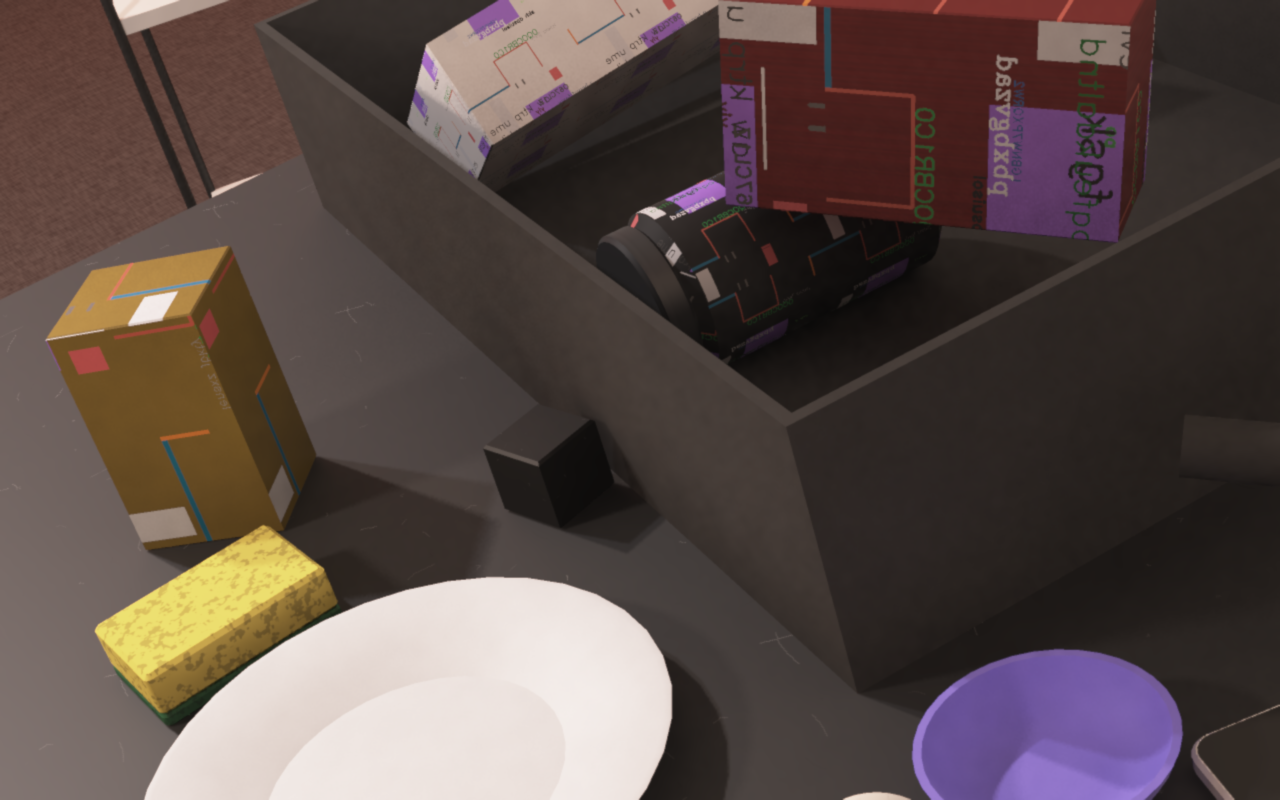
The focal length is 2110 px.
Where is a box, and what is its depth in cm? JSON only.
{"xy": [184, 398], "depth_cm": 92.9}
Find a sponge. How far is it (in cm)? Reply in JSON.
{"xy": [216, 622], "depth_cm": 86.8}
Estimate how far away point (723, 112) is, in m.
0.898
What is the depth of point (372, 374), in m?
1.068
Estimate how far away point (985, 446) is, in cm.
75.2
